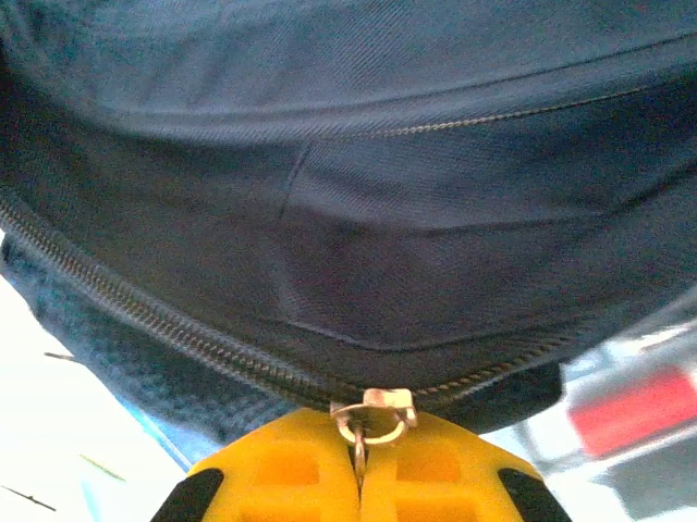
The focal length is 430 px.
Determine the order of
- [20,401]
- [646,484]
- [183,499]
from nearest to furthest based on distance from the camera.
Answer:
1. [183,499]
2. [646,484]
3. [20,401]

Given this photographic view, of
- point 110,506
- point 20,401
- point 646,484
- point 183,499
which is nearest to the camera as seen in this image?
point 183,499

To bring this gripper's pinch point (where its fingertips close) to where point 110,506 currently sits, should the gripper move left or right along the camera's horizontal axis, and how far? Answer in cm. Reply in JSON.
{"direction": "left", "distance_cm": 14.3}

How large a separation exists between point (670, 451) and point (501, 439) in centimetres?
5.1

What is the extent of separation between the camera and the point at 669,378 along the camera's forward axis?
136 mm

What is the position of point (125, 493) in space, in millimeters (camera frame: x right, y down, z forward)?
(-129, 132, 247)

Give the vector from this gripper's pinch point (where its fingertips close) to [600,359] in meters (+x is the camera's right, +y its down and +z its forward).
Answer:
(0.084, -0.003, 0.052)

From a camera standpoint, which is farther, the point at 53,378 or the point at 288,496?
the point at 53,378

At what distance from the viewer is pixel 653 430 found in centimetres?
13.8

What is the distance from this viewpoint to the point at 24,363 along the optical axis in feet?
0.963

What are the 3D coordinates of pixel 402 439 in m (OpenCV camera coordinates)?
(0.009, 0.029, 0.072)

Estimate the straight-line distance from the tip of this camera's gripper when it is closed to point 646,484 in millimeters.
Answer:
113

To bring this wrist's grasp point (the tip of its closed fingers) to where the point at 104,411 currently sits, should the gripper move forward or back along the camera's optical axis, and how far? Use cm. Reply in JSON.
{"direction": "forward", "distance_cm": 16.4}

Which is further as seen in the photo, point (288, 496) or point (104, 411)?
point (104, 411)

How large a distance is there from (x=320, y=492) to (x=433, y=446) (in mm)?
22

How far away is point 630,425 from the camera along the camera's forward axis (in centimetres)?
14.1

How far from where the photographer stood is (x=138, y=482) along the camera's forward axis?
0.798ft

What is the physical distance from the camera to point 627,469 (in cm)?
14.1

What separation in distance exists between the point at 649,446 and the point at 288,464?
0.130 m

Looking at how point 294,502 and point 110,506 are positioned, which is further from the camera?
point 110,506

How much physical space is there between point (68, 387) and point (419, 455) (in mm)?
282

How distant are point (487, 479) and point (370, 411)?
0.93 inches

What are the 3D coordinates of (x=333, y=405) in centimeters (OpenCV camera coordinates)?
(-0.3, 2.7, 8.4)

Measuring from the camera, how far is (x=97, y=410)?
26.0cm

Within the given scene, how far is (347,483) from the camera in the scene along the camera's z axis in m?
0.061

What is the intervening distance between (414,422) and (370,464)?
13mm

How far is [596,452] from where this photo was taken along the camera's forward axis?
0.476ft
